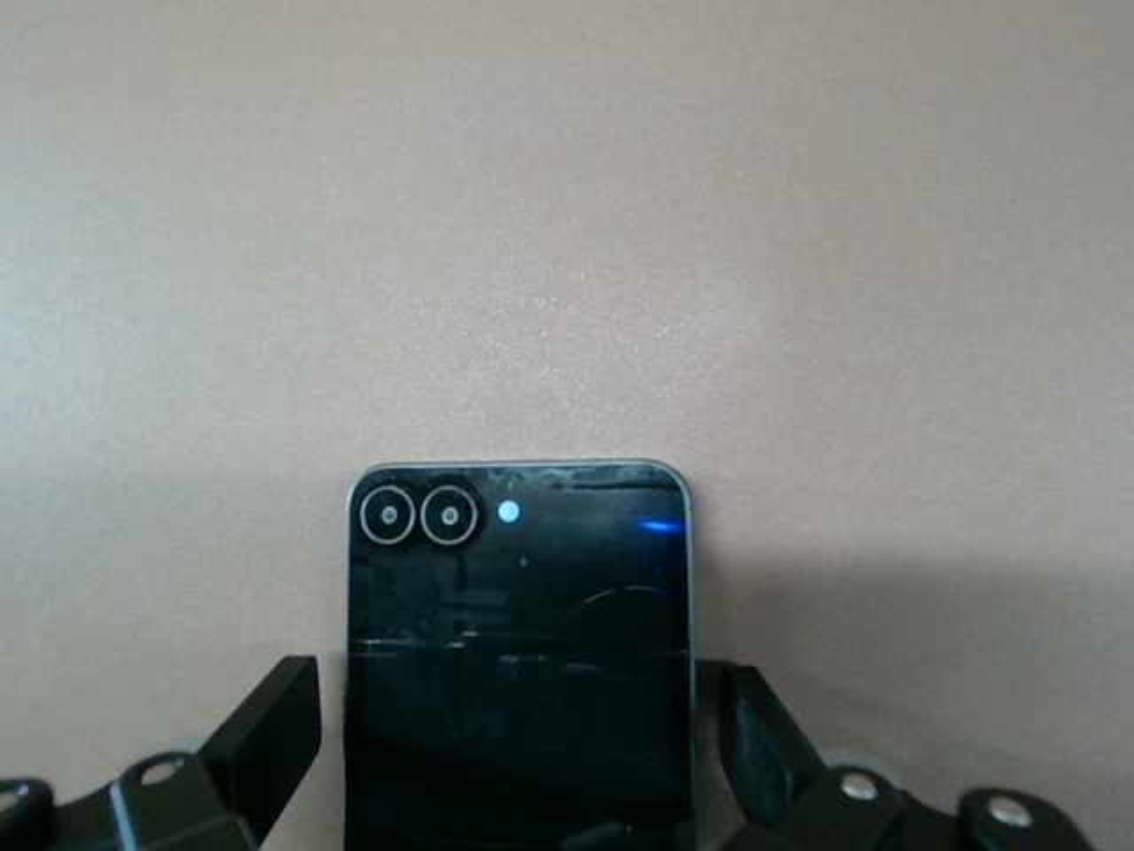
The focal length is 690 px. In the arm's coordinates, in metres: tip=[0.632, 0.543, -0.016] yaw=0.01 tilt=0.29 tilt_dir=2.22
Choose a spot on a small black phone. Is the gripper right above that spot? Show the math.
Small black phone: pixel (512, 655)
Spot straight below the gripper: (526, 678)
Gap right in the picture ≈ 0.003 m
Gap up in the picture ≈ 0.011 m
Picture right, in the arm's axes = (cos(yaw), sin(yaw)) = (cos(0.01), sin(0.01)) = (1.000, 0.010)
Picture up, in the arm's axes = (-sin(yaw), cos(yaw)) = (-0.010, 1.000)
Move = gap right × picture right + gap up × picture up = 0.003 × (1.000, 0.010) + 0.011 × (-0.010, 1.000) = (0.003, 0.011) m
Goal = tip + move = (0.632, 0.543) + (0.003, 0.011) = (0.635, 0.554) m
Distance to move = √(0.003² + 0.011²) = 0.011 m
Lined up (within 0.02 m)? 0.011 < 0.02, so yes
